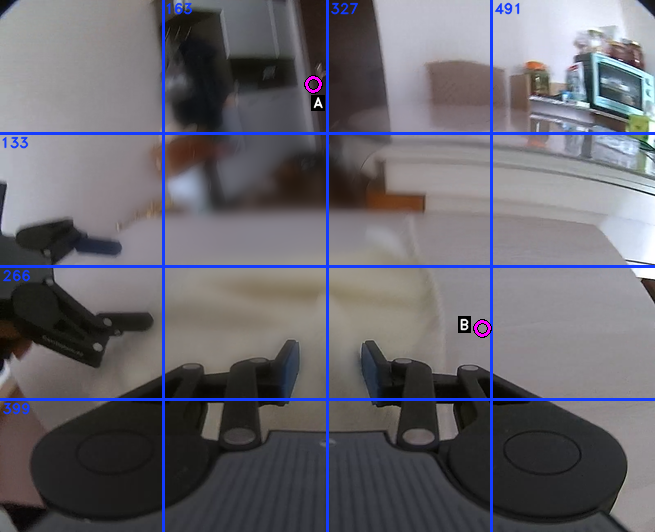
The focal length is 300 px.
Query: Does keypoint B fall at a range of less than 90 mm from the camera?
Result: No
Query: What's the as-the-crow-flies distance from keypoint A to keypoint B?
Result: Between keypoint A and keypoint B, the distance is 3498 mm.
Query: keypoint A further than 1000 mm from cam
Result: Yes
